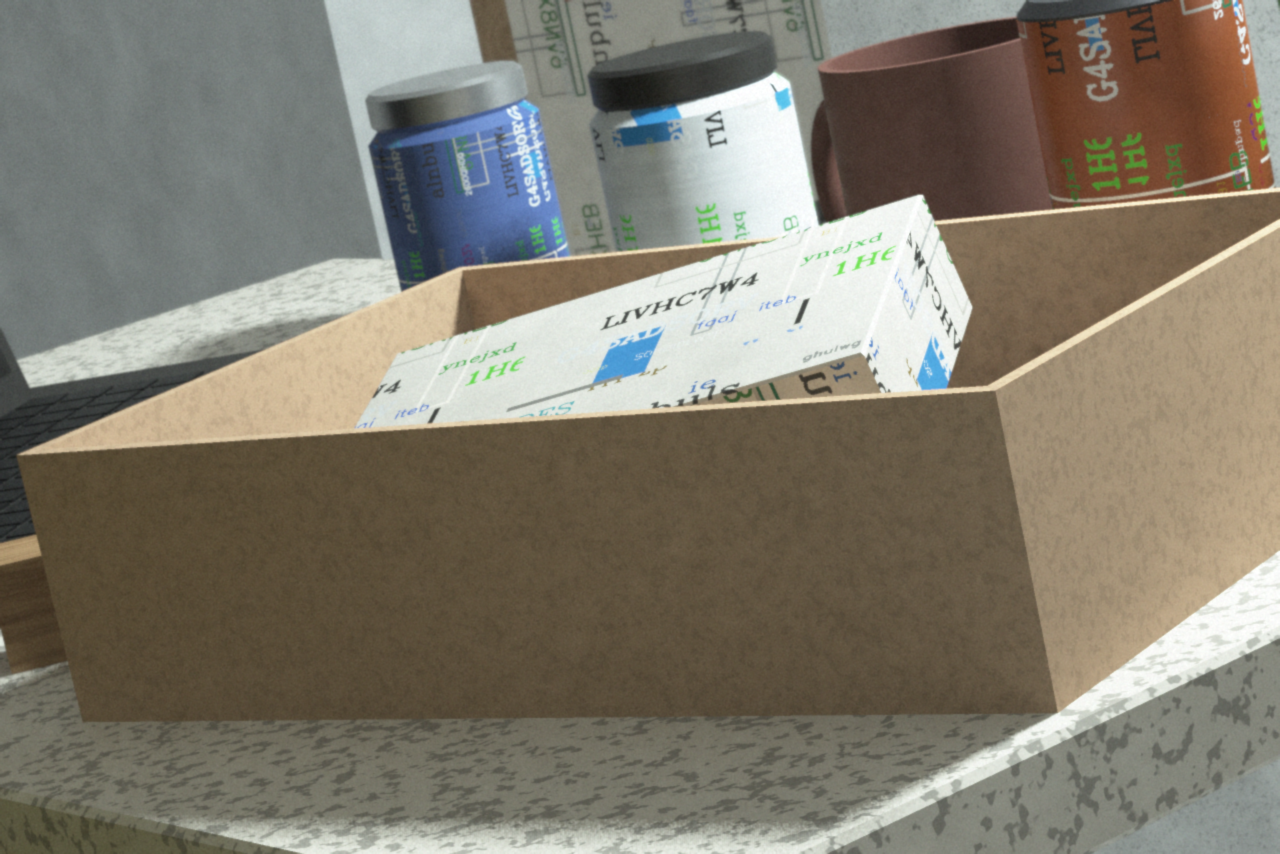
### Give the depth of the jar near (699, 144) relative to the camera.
Close to 138.8 cm.

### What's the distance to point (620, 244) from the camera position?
It's about 141.9 cm away.

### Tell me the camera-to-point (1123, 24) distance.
110.3 cm, roughly.

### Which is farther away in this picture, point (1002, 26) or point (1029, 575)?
That would be point (1002, 26).

